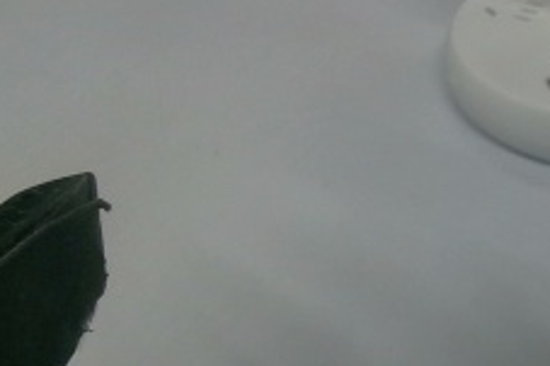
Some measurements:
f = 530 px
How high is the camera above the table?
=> 164 mm.
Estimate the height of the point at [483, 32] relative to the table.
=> 30 mm.
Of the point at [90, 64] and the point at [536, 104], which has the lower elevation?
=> The point at [90, 64].
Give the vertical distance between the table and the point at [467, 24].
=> 30 mm.
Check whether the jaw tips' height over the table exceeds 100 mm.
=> No.
